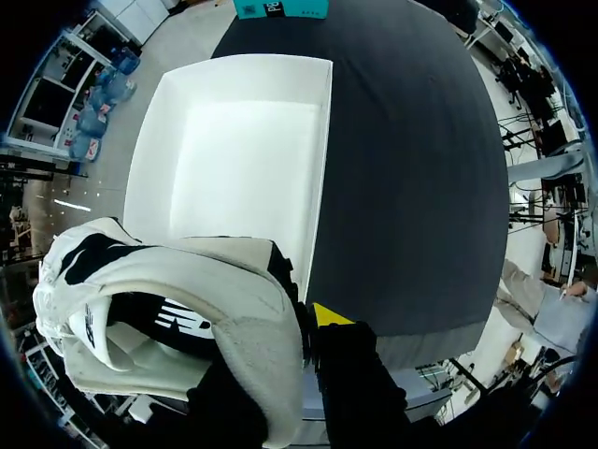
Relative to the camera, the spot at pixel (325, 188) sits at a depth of 0.365 m.
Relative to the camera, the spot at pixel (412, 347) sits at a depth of 0.381 m.
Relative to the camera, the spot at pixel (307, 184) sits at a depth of 0.363 m.
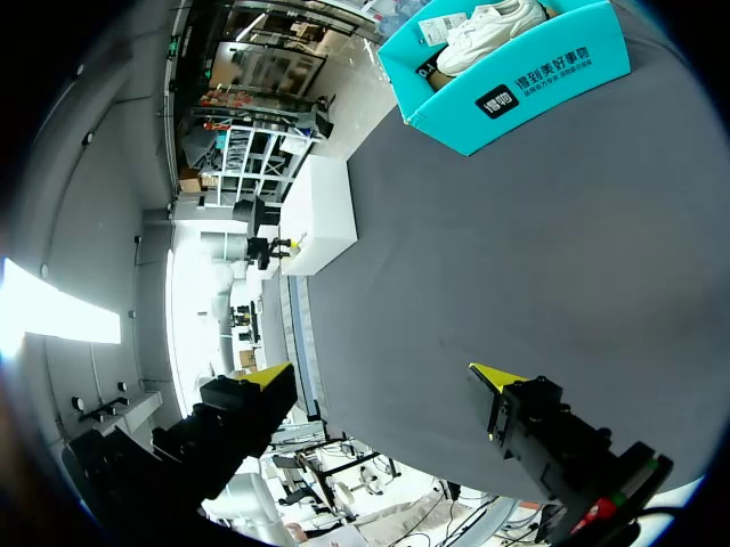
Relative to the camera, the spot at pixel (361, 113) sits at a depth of 2.210 m.
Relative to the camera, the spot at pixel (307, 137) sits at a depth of 2.901 m.
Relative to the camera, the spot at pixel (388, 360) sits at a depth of 0.589 m.
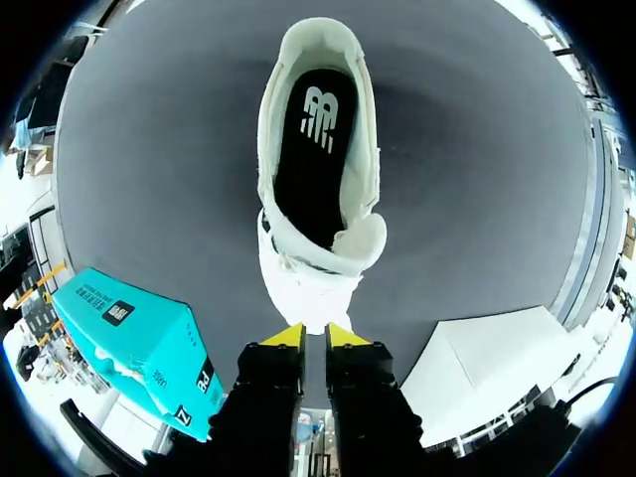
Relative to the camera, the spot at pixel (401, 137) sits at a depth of 0.191 m.
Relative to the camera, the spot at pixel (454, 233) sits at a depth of 0.225 m.
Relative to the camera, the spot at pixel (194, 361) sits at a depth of 0.281 m.
